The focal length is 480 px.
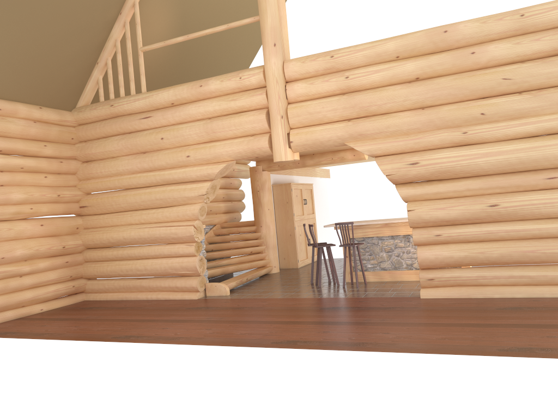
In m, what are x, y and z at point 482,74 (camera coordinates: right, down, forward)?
(3.24, -2.15, 7.69)

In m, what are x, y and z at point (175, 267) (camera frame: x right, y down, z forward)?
(-2.18, 1.23, 10.13)

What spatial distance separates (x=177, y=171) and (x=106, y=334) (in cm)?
382

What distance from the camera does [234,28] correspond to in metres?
14.2

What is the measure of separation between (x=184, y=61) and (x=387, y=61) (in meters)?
6.82

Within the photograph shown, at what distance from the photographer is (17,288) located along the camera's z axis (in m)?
9.67

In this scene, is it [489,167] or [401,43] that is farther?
[401,43]

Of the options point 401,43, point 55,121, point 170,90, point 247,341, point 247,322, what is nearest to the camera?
point 247,341

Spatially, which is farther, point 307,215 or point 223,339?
point 307,215

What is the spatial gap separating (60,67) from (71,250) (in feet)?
13.1

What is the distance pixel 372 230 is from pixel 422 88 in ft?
10.7

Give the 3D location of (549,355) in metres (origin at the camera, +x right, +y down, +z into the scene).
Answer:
(2.72, 1.47, 4.85)

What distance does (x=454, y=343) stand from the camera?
549cm

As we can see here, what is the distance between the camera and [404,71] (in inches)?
324

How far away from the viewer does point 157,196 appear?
34.0ft

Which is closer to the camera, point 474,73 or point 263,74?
point 474,73

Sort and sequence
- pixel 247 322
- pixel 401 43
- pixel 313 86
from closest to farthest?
pixel 247 322, pixel 401 43, pixel 313 86

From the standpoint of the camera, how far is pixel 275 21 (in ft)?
29.7

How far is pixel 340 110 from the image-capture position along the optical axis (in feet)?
28.4

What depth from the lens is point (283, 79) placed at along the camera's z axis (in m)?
9.09

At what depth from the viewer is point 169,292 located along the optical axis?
10307mm

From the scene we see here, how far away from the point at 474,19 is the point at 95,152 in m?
8.17

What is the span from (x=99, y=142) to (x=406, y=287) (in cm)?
733
